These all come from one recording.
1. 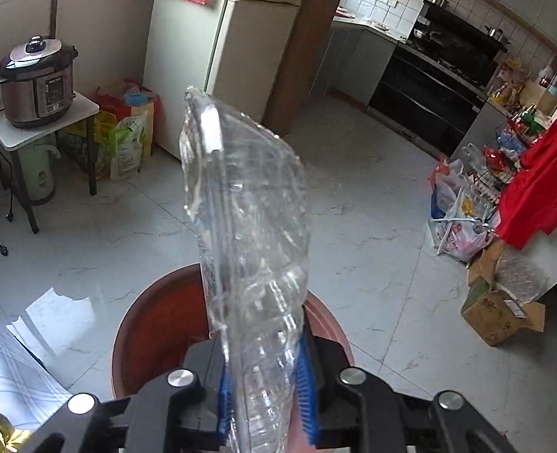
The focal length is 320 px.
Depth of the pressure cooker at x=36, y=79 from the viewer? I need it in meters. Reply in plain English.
The distance between the lens and the pressure cooker at x=36, y=79 is 0.70 meters.

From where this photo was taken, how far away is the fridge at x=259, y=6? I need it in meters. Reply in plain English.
The range from the camera to the fridge at x=259, y=6 is 1.06 meters.

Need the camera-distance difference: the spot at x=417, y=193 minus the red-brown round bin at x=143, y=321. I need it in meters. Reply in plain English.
Subtracting the depth of the red-brown round bin at x=143, y=321 from that of the spot at x=417, y=193 gives 1.83 meters.

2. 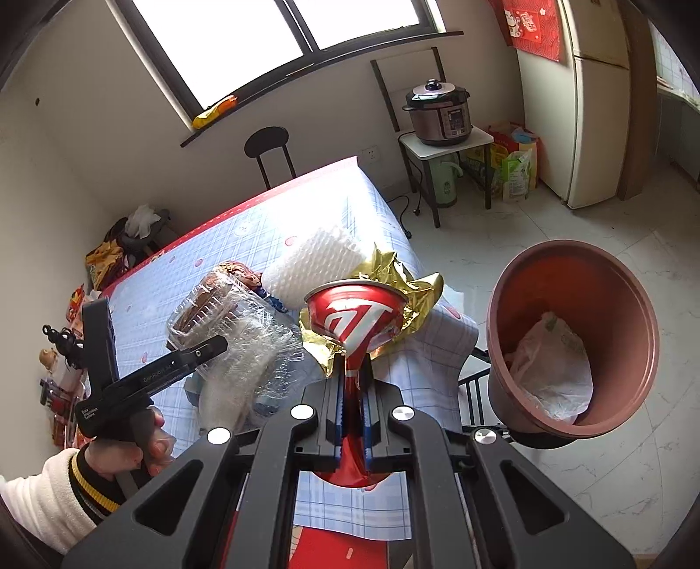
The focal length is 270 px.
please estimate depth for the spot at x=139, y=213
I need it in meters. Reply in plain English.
In camera coordinates, the spot at x=139, y=213 has a depth of 1.10 meters.

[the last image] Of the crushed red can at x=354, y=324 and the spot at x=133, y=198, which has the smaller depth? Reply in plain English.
Of the two, the crushed red can at x=354, y=324 and the spot at x=133, y=198, the one nearest the camera is the crushed red can at x=354, y=324.

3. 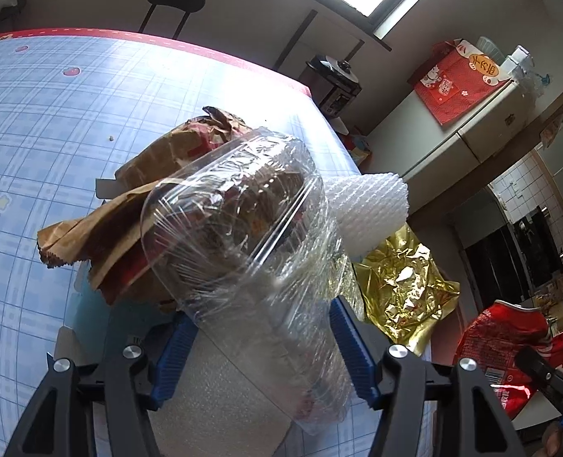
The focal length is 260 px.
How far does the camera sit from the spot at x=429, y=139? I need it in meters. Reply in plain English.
The estimated depth of the spot at x=429, y=139 from the camera is 1.24 meters.

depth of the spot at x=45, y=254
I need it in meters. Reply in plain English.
Relative to the camera, the spot at x=45, y=254 sits at a depth of 0.06 meters.

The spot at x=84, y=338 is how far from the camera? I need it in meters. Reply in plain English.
In camera coordinates, the spot at x=84, y=338 has a depth of 0.10 meters.

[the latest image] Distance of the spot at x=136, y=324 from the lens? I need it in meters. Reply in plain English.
The distance between the lens and the spot at x=136, y=324 is 0.12 meters.

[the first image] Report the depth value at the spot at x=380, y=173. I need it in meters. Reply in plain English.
The z-distance from the camera to the spot at x=380, y=173 is 2.15 meters.

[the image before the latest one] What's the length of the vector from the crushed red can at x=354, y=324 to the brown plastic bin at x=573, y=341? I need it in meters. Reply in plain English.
The actual distance between the crushed red can at x=354, y=324 and the brown plastic bin at x=573, y=341 is close to 0.44 meters.

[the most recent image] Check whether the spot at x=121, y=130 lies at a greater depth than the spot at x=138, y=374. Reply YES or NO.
YES

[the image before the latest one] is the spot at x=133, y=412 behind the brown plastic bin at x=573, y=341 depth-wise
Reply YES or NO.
NO

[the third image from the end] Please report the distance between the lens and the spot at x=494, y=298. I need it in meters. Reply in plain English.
The distance between the lens and the spot at x=494, y=298 is 1.32 meters.

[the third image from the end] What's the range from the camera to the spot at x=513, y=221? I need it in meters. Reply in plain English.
The distance between the lens and the spot at x=513, y=221 is 1.28 meters.

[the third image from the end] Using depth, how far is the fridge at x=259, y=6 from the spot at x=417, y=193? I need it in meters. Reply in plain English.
The spot at x=417, y=193 lies at a distance from the fridge at x=259, y=6 of about 1.63 meters.

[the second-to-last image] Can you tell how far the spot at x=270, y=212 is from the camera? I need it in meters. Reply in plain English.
In camera coordinates, the spot at x=270, y=212 has a depth of 0.55 meters.

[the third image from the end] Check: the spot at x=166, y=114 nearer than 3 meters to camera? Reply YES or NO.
YES

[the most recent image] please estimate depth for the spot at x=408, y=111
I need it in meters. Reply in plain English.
The estimated depth of the spot at x=408, y=111 from the camera is 1.34 meters.

